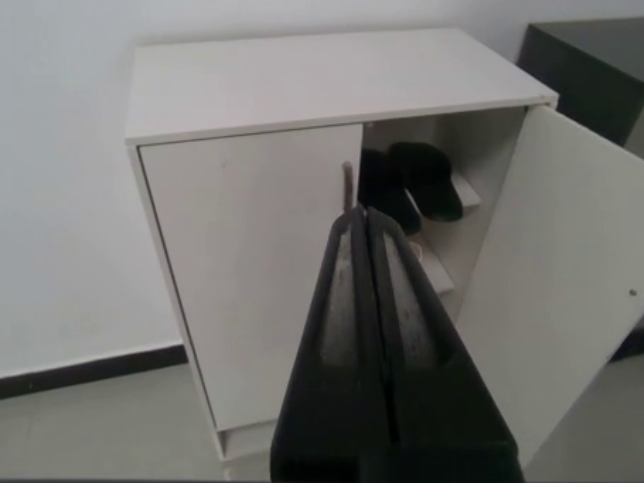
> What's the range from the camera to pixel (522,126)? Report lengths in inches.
22.7
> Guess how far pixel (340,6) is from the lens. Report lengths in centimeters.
64.7
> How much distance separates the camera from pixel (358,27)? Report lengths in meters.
0.671
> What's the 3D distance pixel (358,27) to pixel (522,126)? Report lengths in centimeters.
27.4
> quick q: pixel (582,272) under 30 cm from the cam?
no
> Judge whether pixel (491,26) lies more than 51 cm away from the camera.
yes
